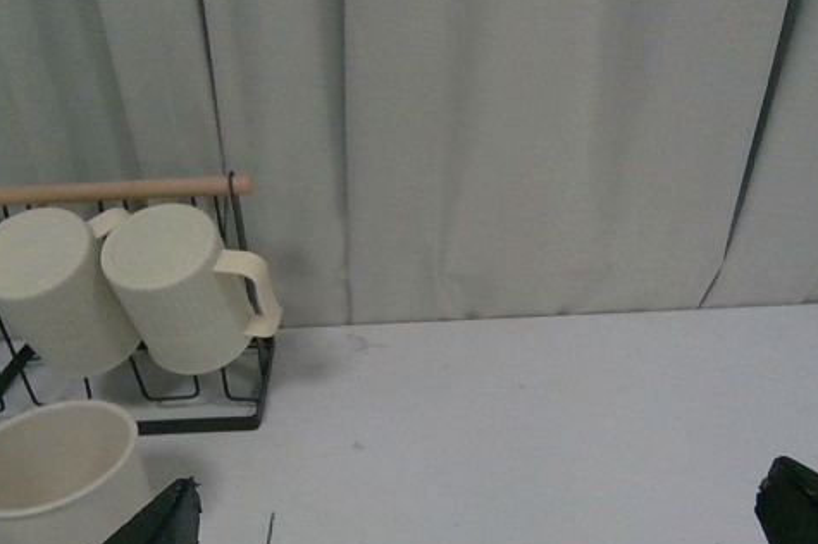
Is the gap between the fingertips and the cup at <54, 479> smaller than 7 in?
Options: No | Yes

No

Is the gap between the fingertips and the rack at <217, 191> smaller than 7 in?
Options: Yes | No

No

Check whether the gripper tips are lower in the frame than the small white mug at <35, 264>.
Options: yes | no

yes

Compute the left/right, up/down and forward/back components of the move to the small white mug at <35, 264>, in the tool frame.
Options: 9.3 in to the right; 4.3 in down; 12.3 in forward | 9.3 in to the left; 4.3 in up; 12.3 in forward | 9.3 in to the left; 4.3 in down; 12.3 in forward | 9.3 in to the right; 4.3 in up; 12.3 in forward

9.3 in to the left; 4.3 in down; 12.3 in forward

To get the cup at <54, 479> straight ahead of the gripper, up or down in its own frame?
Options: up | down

down

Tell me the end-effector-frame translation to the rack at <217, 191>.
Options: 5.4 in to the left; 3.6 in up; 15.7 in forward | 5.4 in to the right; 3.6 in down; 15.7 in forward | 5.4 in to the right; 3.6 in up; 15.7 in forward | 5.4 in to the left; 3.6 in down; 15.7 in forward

5.4 in to the left; 3.6 in down; 15.7 in forward

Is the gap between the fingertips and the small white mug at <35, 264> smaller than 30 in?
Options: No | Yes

Yes

